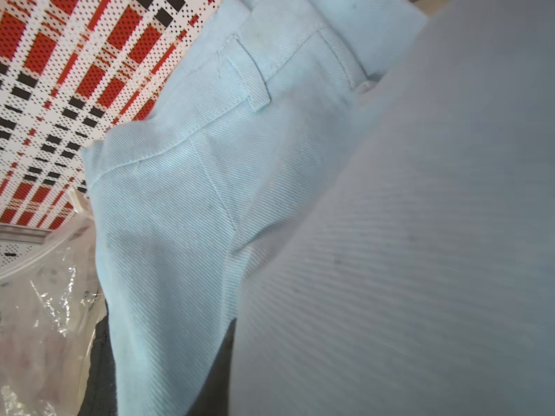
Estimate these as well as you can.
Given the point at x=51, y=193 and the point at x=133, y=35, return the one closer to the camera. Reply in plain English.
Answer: Of the point at x=51, y=193 and the point at x=133, y=35, the shallower in depth is the point at x=133, y=35.
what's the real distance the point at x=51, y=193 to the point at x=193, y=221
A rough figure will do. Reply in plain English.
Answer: Measured in 3D, the distance from the point at x=51, y=193 to the point at x=193, y=221 is 70 cm.
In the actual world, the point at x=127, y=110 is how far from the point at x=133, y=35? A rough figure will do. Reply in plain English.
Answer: The distance separating the point at x=127, y=110 and the point at x=133, y=35 is roughly 15 cm.
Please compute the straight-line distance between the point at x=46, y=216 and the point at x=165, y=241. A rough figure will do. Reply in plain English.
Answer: Between the point at x=46, y=216 and the point at x=165, y=241, the distance is 79 cm.
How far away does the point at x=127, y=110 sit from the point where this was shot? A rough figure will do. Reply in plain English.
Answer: The scene depth at the point at x=127, y=110 is 47 cm.
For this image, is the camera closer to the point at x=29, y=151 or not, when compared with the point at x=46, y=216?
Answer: Yes
